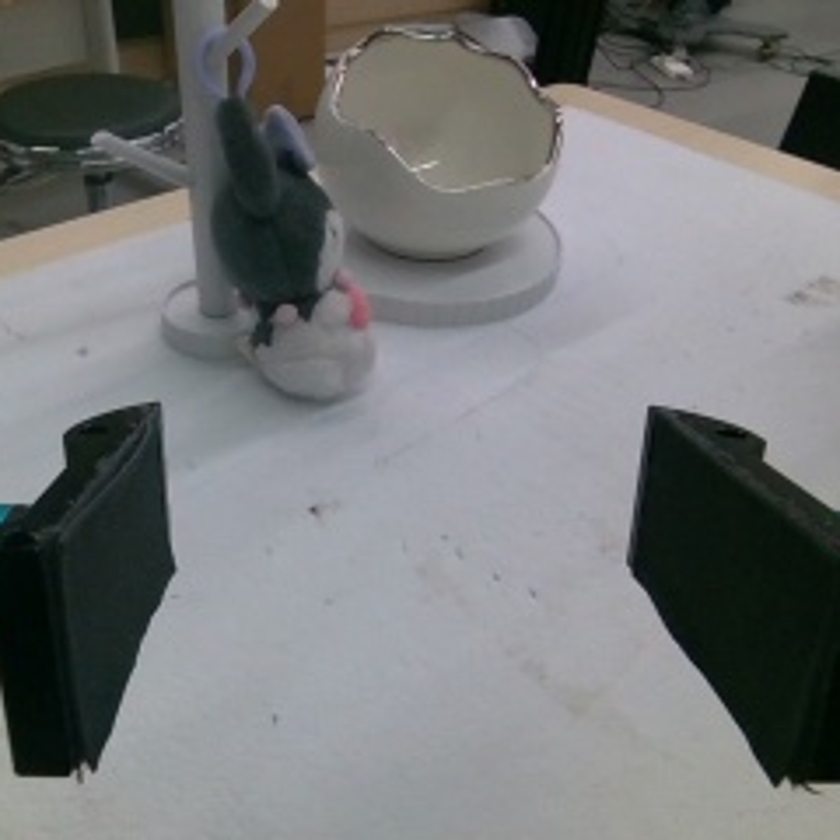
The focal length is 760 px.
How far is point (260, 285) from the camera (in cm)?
31.9
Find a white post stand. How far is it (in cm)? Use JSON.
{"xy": [208, 323], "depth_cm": 37.7}
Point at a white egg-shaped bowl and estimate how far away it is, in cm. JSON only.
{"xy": [435, 120], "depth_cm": 46.0}
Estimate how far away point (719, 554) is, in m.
0.087
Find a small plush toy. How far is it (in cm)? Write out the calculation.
Pixel: (274, 218)
Edges: (240, 98), (327, 397)
Span in the image = sqrt((327 - 240)^2 + (397 - 98)^2) = 311 px
True span ≈ 12.8 cm
Depth = focal length * true span / span in the image = 760 * 12.8 / 311 = 31.3 cm
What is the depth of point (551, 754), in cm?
23.2
